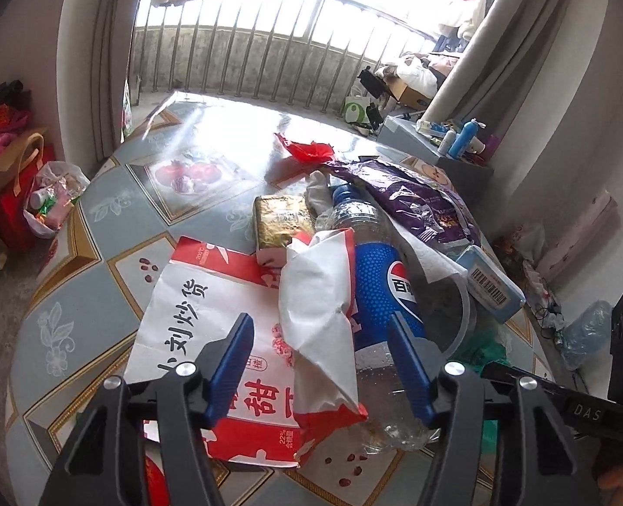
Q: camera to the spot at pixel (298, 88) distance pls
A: roughly 75.2 inches
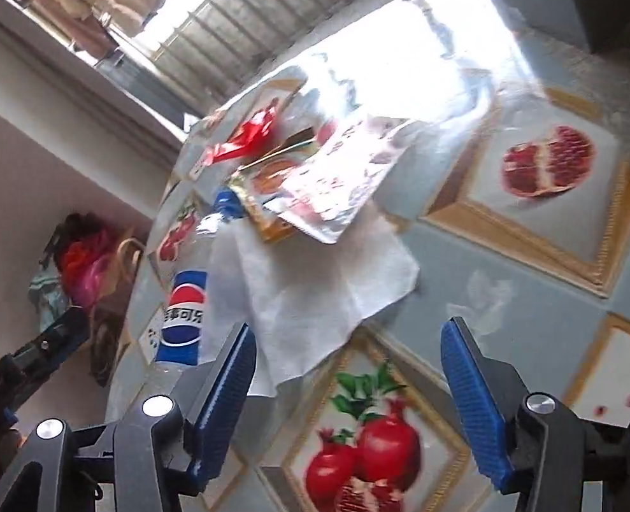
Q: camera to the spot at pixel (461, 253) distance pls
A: roughly 8.3 inches
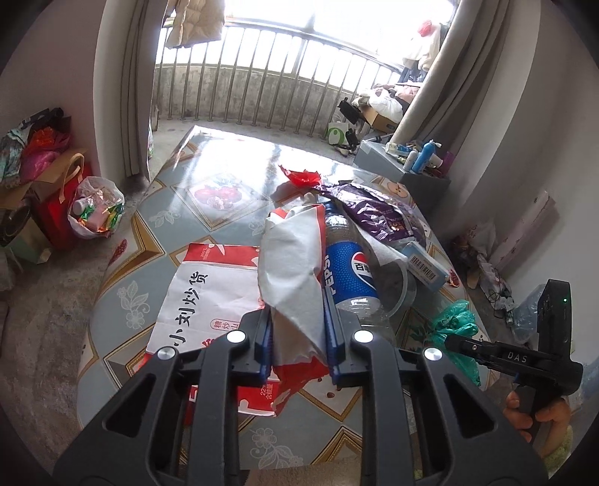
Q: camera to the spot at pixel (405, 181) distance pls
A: roughly 39.9 inches
